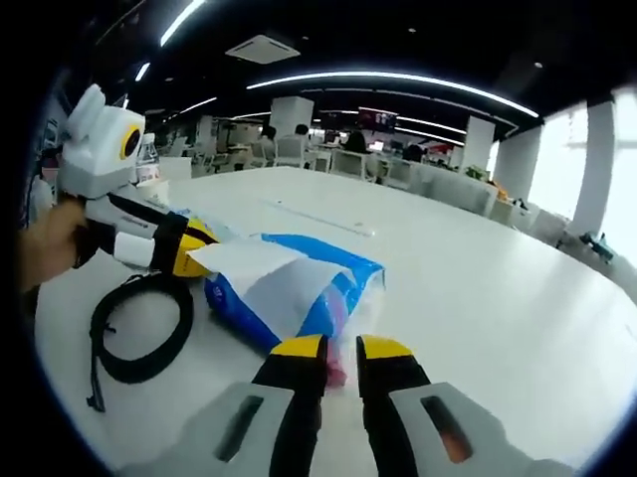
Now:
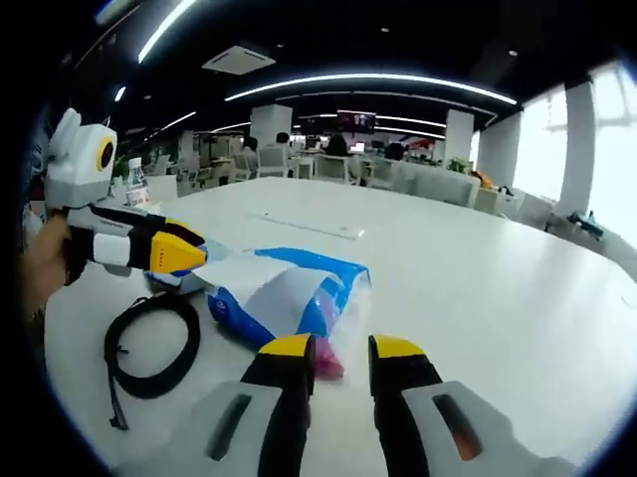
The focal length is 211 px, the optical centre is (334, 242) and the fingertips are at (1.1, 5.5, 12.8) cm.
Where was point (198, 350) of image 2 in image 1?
[188, 337]
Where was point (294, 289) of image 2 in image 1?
[302, 282]
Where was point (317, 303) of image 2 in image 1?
[325, 301]
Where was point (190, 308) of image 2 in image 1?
[185, 291]
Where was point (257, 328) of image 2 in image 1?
[254, 320]
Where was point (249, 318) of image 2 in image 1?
[246, 309]
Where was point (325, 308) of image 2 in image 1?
[335, 307]
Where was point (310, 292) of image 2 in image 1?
[319, 287]
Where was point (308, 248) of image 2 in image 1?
[322, 238]
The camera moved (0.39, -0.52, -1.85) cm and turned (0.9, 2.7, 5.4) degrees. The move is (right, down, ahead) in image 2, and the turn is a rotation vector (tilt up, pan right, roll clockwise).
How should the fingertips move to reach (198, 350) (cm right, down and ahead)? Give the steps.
Match in image 1: (188, 337)
Lens distortion: too large to triangulate
Depth ≈ 14.9 cm
Right of the camera ≈ -13.0 cm
Down from the camera ≈ 10.3 cm
From the fingertips = (right, down, depth) - fingertips = (-13.0, 10.3, 14.9) - (1.1, 5.5, 12.8) = (-14.1, 4.8, 2.1) cm
Between the fingers? no
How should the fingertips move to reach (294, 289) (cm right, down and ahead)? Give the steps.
Match in image 1: (302, 282)
Lens distortion: small
With the camera's turn undone = (302, 282) rotated by (-0.9, -2.7, -5.4) degrees = (296, 289)
Parallax in x = 296 - 294 = 2 px, too small to triangulate
Depth ≈ 15.1 cm
Right of the camera ≈ -3.0 cm
Down from the camera ≈ 3.5 cm
From the fingertips = (right, down, depth) - fingertips = (-3.0, 3.5, 15.1) - (1.1, 5.5, 12.8) = (-4.1, -2.0, 2.3) cm
Between the fingers? no
